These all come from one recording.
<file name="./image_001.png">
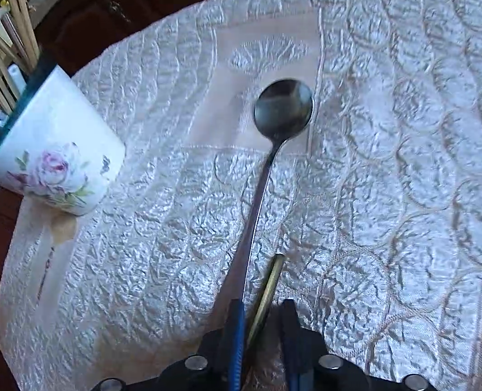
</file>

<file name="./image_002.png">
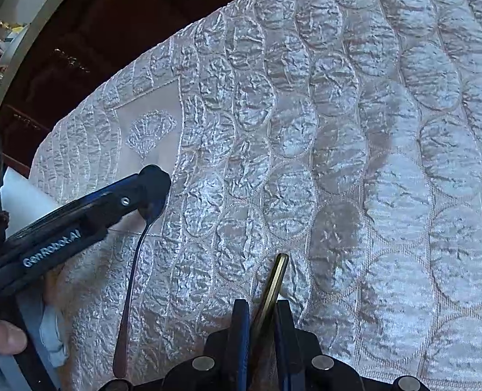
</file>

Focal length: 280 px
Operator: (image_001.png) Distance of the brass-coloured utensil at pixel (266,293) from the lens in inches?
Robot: 4.7
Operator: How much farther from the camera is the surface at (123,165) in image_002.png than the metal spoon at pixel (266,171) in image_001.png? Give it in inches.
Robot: 3.8
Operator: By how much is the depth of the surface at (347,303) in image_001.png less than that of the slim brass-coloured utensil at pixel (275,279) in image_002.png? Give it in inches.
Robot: 0.8
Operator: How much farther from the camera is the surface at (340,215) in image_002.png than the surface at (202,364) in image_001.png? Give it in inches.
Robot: 1.9
